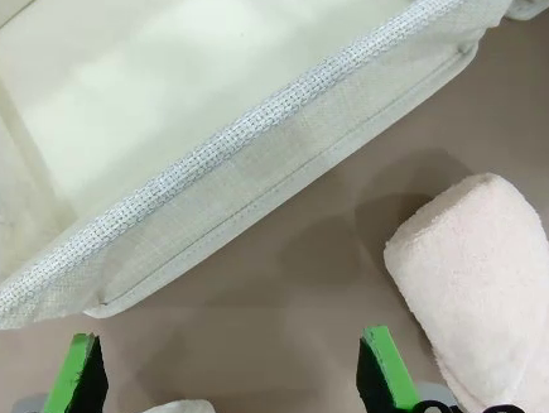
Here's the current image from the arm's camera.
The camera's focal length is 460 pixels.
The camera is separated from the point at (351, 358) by 23.2 centimetres.
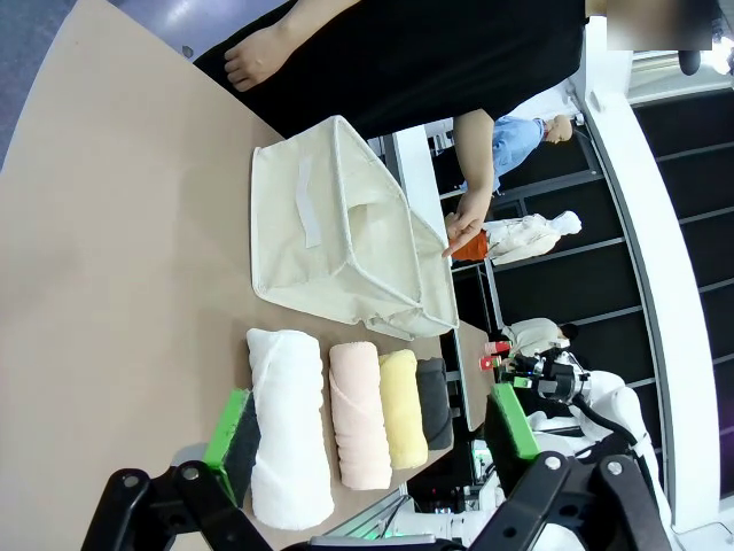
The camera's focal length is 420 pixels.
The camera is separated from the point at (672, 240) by 323.2 centimetres.
